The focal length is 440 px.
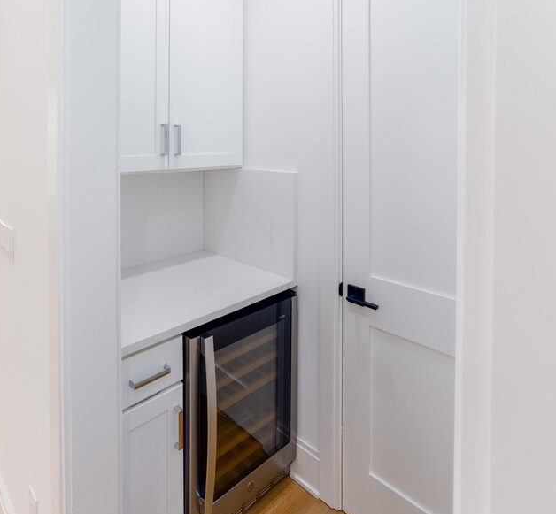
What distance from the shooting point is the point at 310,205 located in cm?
172

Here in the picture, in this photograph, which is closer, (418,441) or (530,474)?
(530,474)

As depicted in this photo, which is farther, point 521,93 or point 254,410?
point 254,410

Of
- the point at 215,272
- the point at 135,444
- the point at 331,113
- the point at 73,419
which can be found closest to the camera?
the point at 73,419

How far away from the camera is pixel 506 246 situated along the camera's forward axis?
36 centimetres

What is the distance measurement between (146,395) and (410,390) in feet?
2.82

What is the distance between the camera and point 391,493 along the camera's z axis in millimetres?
1576

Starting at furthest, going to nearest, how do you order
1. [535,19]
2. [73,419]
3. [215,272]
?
[215,272] > [73,419] > [535,19]

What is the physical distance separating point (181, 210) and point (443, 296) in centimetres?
129

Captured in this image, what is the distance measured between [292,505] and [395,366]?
2.48 ft

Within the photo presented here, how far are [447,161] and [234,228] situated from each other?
3.44 feet

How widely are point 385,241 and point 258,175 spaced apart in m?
0.66

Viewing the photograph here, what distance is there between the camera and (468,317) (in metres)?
0.39

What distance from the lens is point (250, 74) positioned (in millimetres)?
1887

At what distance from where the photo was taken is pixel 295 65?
1.69 meters

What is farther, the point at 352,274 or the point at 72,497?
the point at 352,274

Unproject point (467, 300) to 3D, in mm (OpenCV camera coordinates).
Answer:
(170, 39, 394)

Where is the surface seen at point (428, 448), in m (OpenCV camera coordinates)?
(0.50, 0.63, 1.45)

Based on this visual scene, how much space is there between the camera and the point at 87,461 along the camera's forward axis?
1065 millimetres

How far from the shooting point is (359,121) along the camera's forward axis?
151 centimetres

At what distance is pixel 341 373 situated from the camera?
1.69 metres

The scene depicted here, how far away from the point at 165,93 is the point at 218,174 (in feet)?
1.74

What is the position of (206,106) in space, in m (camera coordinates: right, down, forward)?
(-0.29, -0.61, 1.78)
